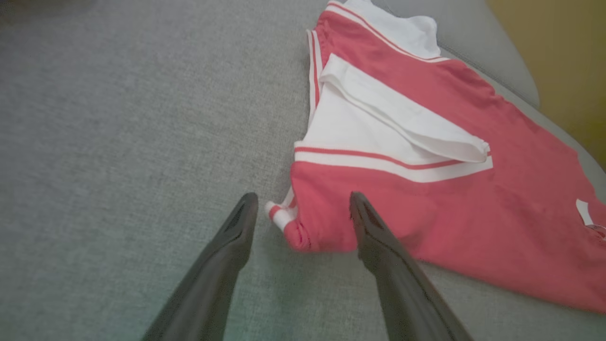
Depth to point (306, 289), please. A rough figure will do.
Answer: Roughly 12 cm from the viewpoint.
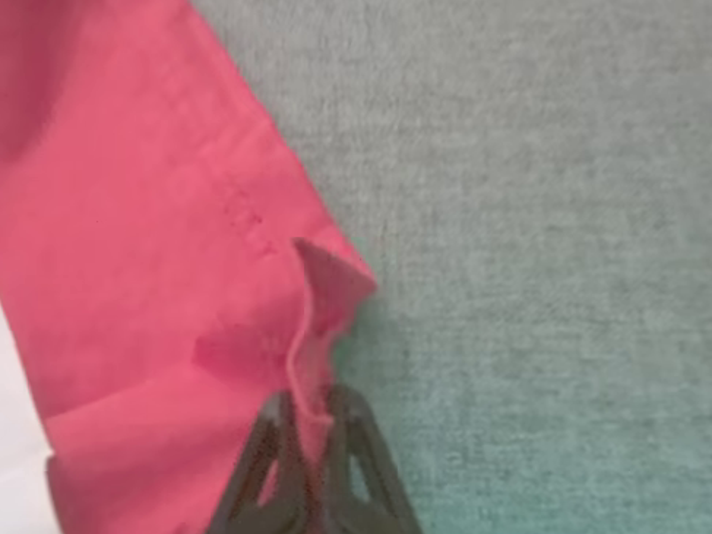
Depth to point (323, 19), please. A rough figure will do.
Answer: Roughly 17 cm from the viewpoint.
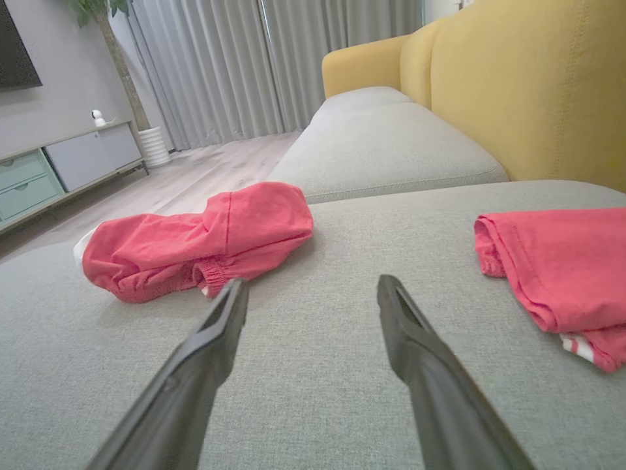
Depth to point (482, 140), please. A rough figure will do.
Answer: Roughly 84 cm from the viewpoint.
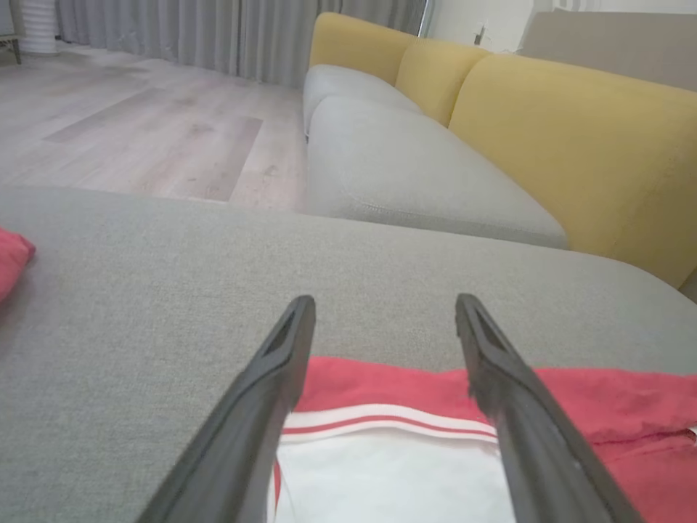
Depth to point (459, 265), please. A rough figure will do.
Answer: Roughly 43 cm from the viewpoint.
